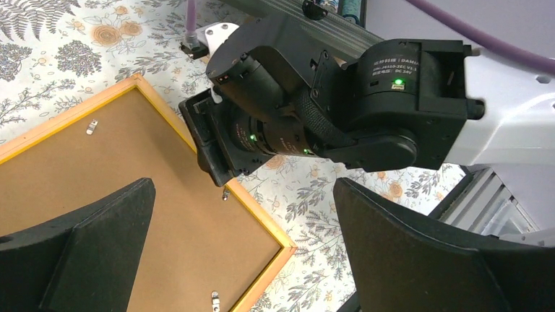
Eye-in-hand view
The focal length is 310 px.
The brown board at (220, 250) lies to the gripper's left.
Projected onto the approach axis, the distance from the fingertips to the small metal clip at (94, 122) comes to 204 millimetres.
In the photo, the small metal clip at (94, 122) is found to the left of the gripper.
The z-distance from the camera to the brown board is 406 millimetres.
